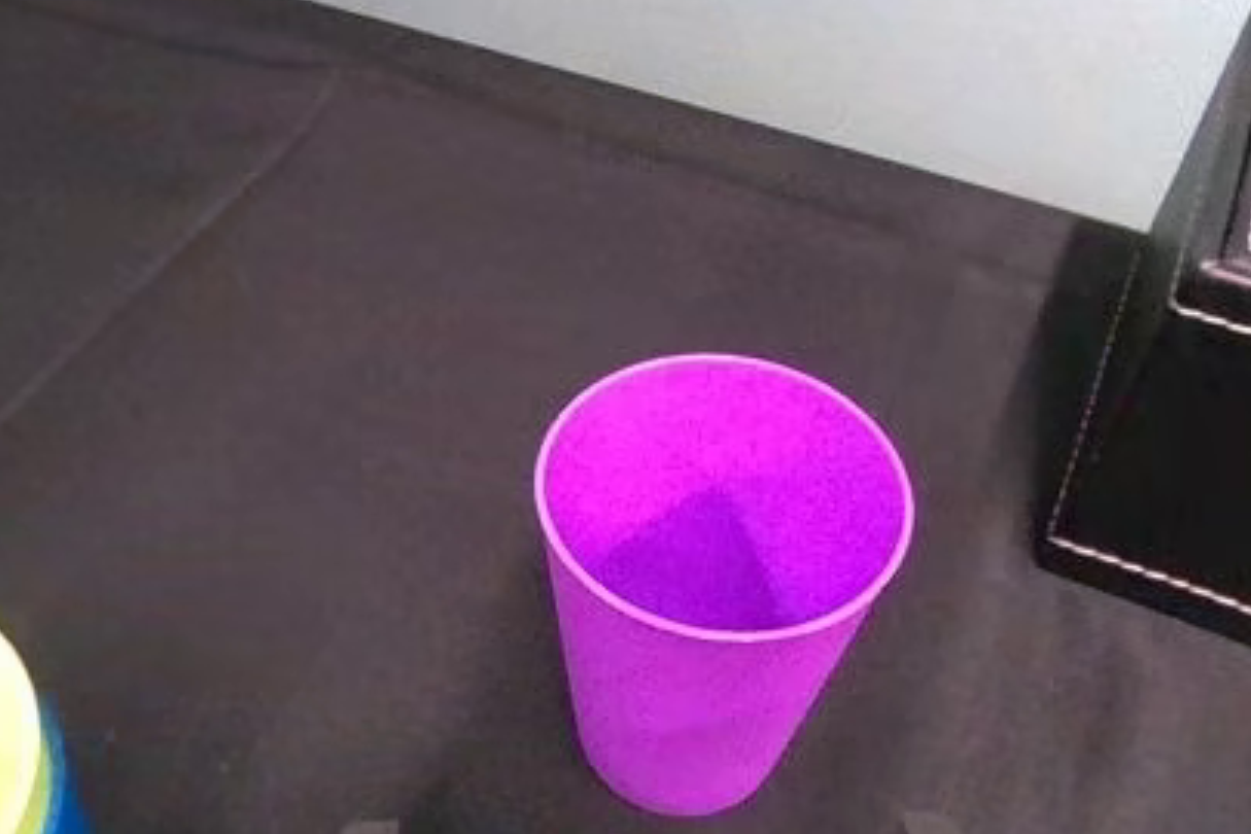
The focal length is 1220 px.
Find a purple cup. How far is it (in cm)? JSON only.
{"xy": [727, 508], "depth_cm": 25.0}
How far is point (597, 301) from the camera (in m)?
0.36
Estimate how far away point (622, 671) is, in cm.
20.6
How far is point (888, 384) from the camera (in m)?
0.34
